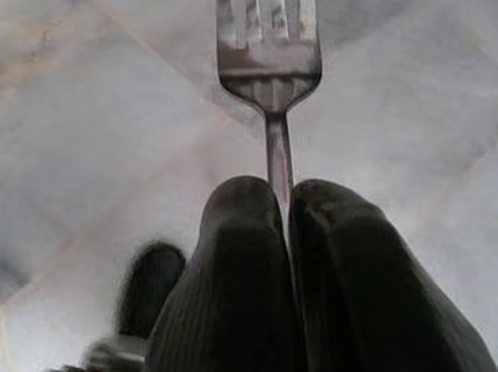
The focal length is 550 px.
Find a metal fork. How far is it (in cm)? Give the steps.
Pixel: (272, 69)
Edges: (219, 65), (320, 55)
Size in the image = √((320 − 219)² + (65 − 55)²) = 101 px
Real size ≈ 2.3 cm
Distance from the camera = focal length × real size ÷ size in the image = 550 × 2.3 ÷ 101 = 12.5 cm
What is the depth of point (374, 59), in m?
0.646
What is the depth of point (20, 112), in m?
0.670
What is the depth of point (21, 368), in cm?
65.0
